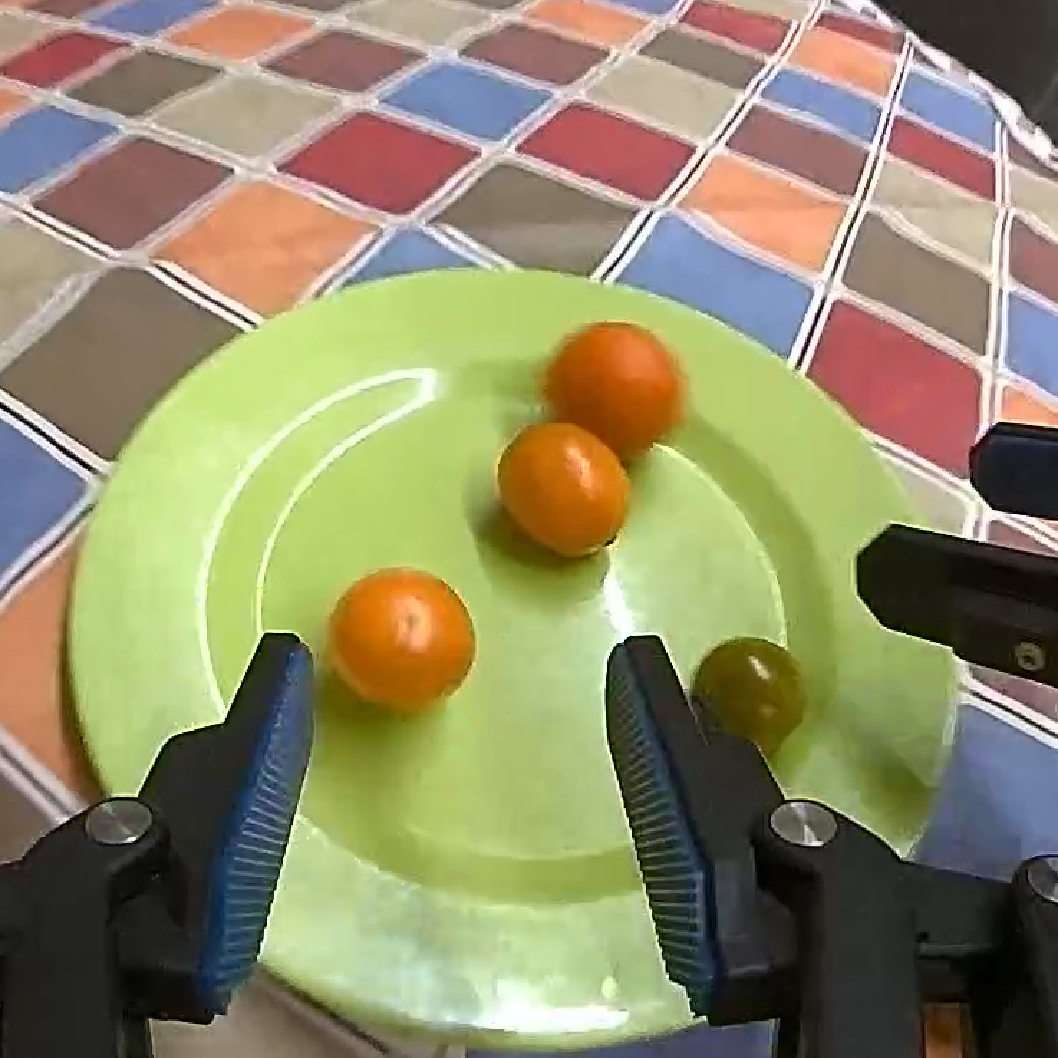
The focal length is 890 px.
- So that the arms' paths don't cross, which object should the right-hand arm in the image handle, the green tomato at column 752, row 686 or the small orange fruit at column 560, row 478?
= the green tomato
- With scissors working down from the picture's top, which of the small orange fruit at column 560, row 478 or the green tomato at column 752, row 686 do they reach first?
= the small orange fruit
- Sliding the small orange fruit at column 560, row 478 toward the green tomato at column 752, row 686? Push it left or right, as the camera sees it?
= right
